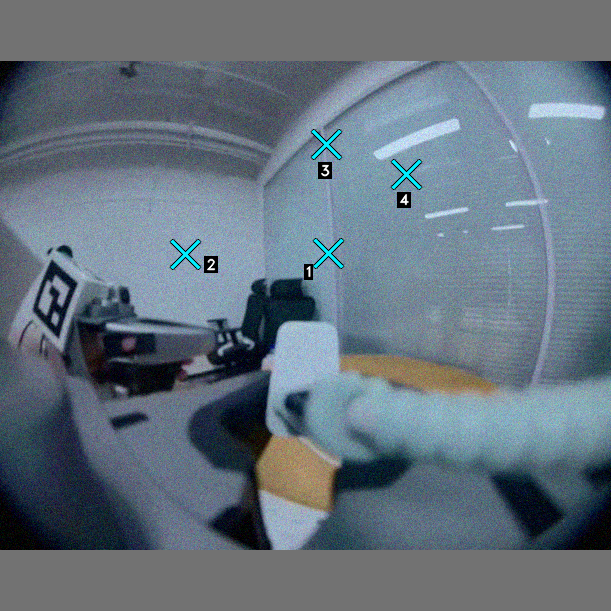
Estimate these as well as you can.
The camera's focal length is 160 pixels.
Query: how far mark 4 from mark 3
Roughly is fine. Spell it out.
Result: twenty-nine inches
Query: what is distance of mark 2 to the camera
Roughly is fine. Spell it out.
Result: fifty-eight inches
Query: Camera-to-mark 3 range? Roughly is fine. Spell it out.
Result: thirty-four inches
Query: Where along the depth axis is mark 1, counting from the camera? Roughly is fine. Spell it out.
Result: forty-one inches
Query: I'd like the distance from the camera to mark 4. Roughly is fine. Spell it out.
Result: twenty-two inches
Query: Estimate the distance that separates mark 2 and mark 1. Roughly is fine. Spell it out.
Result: sixty-one inches
